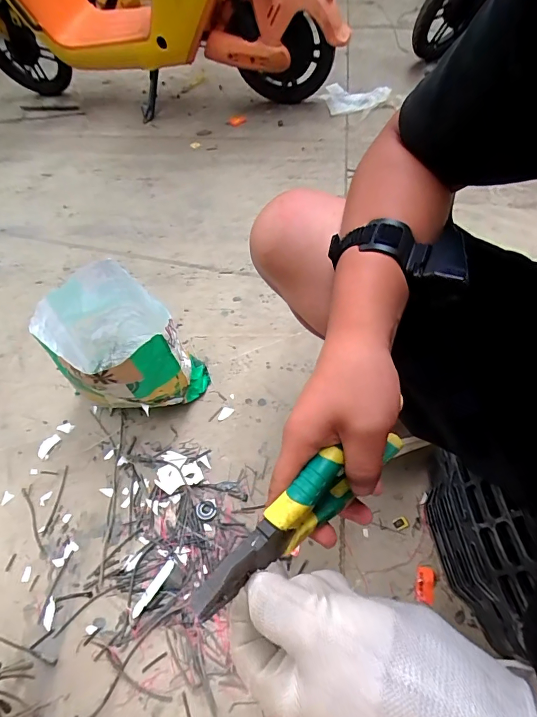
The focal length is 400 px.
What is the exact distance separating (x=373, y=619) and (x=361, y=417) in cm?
10.6

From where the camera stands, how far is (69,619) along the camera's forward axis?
0.634 meters

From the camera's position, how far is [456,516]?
1.912 feet

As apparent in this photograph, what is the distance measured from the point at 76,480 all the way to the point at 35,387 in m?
0.259

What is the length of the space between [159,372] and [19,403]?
407 millimetres

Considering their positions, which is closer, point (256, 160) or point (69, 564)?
point (69, 564)

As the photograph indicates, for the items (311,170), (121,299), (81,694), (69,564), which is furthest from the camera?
(311,170)

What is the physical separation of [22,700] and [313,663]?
0.623 metres

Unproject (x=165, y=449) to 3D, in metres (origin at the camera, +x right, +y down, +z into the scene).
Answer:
(-0.200, 0.176, 0.783)

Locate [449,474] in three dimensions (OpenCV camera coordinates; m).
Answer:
(0.278, 0.178, 0.619)

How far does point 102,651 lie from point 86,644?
0.028m

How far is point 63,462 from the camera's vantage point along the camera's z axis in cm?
79.2

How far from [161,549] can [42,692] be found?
0.770 feet

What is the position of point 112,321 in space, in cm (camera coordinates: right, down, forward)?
(-32.1, -7.7, 82.9)

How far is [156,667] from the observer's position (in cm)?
58.8

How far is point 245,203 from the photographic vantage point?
1234mm

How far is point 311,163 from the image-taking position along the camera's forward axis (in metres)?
1.329

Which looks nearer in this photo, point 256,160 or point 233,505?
point 233,505

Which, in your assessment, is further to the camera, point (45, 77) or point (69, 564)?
point (45, 77)

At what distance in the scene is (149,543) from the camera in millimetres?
686

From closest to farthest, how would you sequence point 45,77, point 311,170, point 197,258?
point 197,258 < point 311,170 < point 45,77

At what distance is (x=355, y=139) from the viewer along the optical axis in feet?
4.513

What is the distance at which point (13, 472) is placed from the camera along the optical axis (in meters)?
0.782
